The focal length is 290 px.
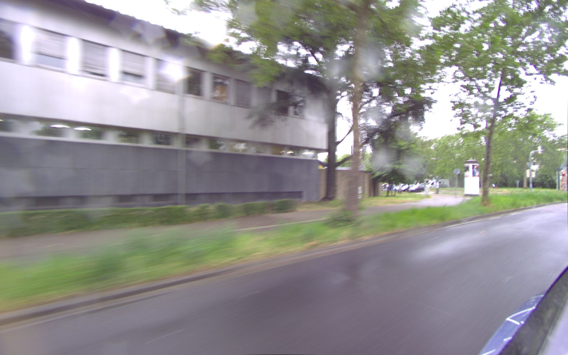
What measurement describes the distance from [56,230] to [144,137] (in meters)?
7.07

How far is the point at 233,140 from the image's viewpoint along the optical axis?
17631 millimetres

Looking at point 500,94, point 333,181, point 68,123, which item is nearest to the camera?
point 68,123

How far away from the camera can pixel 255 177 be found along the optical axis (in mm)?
18353

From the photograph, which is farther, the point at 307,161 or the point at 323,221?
the point at 307,161

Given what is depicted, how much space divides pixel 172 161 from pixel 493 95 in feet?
57.0

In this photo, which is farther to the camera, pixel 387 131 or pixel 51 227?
pixel 387 131

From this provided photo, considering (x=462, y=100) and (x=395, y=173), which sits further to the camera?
(x=395, y=173)

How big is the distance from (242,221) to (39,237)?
5713mm

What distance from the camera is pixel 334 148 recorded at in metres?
18.7

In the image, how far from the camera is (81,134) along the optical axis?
1532cm

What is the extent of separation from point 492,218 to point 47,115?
18.2 m

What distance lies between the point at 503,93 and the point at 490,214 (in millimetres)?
7449

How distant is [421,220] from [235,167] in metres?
10.8

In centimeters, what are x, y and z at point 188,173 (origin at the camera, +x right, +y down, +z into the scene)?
(-494, -1, 1574)

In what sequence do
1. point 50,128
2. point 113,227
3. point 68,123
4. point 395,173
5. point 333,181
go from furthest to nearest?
point 395,173
point 333,181
point 50,128
point 68,123
point 113,227

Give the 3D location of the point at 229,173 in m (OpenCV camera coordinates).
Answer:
(-2.98, -0.02, 17.27)

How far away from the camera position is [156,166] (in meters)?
14.7

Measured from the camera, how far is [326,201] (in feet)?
59.8

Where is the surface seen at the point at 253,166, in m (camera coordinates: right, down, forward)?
(-1.66, -0.42, 18.32)

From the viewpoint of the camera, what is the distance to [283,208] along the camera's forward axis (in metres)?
13.2

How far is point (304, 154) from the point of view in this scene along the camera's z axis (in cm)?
2113

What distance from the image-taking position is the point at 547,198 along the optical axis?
19.1m
